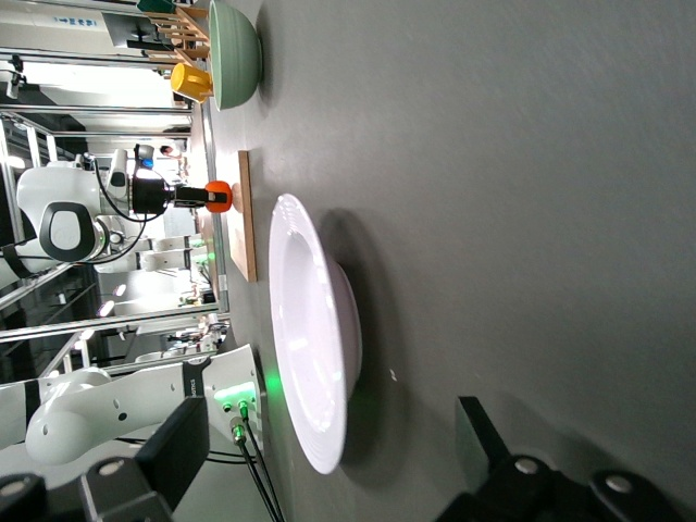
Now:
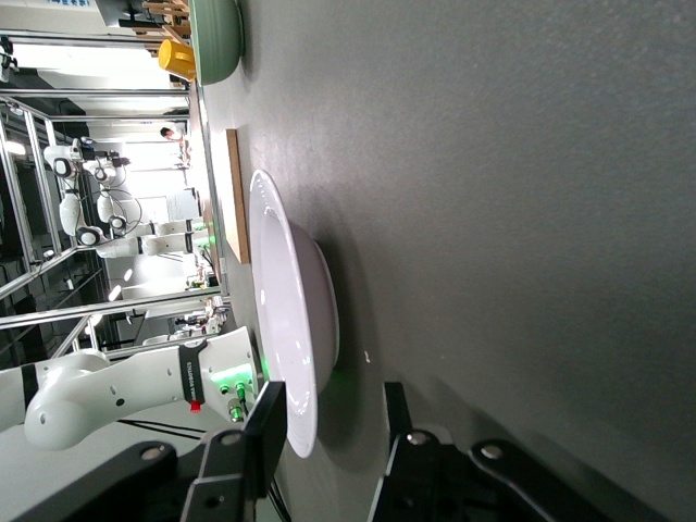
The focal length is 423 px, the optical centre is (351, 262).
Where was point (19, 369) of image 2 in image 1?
[21, 384]
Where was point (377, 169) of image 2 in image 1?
[411, 198]
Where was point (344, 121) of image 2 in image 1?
[375, 152]
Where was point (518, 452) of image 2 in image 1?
on the gripper
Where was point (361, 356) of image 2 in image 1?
[386, 374]
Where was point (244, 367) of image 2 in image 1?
[247, 385]
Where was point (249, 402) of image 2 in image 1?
[252, 421]
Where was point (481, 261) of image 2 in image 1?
[520, 287]
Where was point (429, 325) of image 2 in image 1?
[463, 345]
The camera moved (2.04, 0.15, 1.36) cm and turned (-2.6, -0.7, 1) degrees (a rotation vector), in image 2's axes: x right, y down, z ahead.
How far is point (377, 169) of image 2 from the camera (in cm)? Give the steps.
In image 1: (411, 198)
Lens distortion: small
Without the rotation = (411, 198) rotated by (2.6, 0.7, -1) degrees = (415, 177)
Disparity in x = 415 - 377 = 38 px
Pixels from centre = 415 - 351 = 64 px
Depth = (focal length · move right - pixels from centre · move ahead) / disparity = (423 · 2.04 - 64 · 1.36) / 38 = (862.92 - 87.04) / 38 = 775.88 / 38 = 20.4 cm
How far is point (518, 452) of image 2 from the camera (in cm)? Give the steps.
In image 1: it moves with the camera, so can't triangulate
Depth by eye ≈ 10.8 cm
